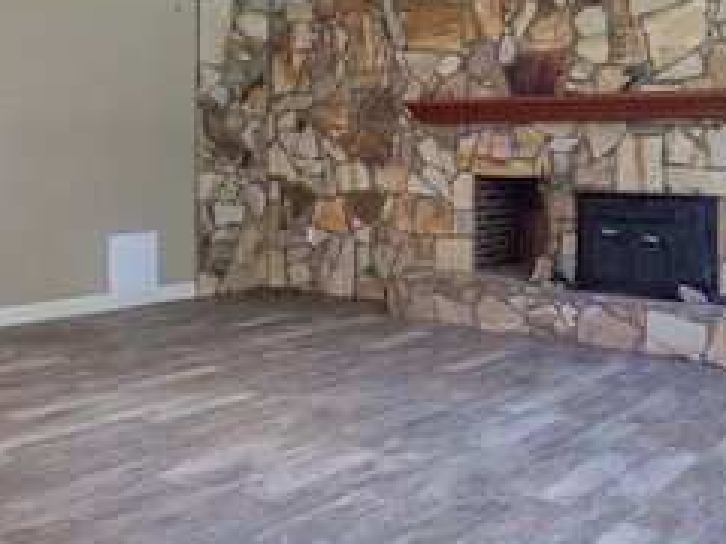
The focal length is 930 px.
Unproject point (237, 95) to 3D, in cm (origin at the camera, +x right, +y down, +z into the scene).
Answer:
(-101, -144, 735)

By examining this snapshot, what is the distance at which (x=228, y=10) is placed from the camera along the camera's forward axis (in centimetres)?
716

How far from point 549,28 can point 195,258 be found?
3.17 m

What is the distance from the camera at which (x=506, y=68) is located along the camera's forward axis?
6.23 m

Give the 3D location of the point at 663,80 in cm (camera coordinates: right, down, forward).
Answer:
(182, -117, 552)

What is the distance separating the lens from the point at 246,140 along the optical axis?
748cm

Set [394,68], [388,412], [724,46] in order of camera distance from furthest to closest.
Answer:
[394,68]
[724,46]
[388,412]

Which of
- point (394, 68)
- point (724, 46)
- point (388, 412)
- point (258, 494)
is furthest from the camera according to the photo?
point (394, 68)

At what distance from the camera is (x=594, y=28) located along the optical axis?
5.80 metres

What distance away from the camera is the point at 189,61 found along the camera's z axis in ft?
22.7

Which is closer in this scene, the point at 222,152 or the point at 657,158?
the point at 657,158

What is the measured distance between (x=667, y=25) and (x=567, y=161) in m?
1.07

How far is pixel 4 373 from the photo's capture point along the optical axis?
487cm

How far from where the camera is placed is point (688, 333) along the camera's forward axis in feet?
17.1

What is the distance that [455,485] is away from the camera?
3360 millimetres

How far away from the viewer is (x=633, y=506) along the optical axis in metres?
3.17

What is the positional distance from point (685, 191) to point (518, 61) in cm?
143

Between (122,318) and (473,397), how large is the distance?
111 inches

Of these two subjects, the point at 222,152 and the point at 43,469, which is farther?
the point at 222,152

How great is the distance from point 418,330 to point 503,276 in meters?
0.74

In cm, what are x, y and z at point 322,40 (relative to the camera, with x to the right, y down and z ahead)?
(-33, -186, 723)

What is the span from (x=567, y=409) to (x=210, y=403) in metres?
1.62

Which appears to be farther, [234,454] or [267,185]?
[267,185]
